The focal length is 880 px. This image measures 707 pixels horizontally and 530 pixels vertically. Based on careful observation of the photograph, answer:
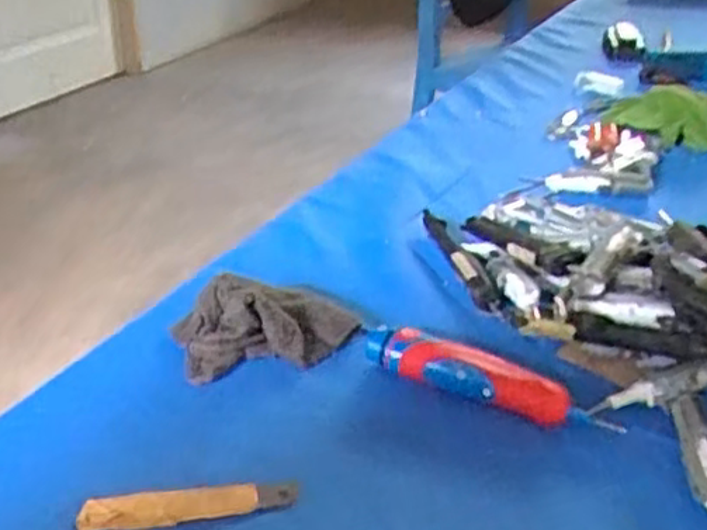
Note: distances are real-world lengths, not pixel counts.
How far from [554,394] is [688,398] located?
0.076 m

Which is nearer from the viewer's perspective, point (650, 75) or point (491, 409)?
point (491, 409)

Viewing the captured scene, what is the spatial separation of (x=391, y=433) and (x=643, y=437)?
0.464 ft

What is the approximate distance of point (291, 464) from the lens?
49.0 centimetres

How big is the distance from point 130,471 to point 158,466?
0.016 metres

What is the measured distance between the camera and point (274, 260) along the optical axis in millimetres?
705

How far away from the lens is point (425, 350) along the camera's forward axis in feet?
1.819

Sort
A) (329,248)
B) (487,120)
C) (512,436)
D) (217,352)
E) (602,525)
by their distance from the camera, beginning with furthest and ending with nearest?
(487,120)
(329,248)
(217,352)
(512,436)
(602,525)

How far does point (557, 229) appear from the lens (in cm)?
72.5

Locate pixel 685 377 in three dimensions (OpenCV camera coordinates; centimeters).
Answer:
(19.4, 6.6, 52.1)

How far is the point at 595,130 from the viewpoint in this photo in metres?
0.903

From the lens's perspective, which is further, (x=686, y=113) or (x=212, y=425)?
(x=686, y=113)

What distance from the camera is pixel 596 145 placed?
0.886m

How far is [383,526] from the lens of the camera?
457 millimetres

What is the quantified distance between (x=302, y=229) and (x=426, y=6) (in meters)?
1.147

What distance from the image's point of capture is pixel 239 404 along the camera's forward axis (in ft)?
1.772

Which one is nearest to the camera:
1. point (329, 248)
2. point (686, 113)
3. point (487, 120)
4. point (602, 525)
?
point (602, 525)

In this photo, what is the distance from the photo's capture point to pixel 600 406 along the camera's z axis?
51.2cm

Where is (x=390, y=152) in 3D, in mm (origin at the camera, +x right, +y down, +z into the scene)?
(38, -116, 912)

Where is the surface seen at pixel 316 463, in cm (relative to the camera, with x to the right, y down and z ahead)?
(-2.0, 11.1, 49.2)

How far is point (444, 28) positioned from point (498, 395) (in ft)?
4.731

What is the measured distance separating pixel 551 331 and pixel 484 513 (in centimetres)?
16.1
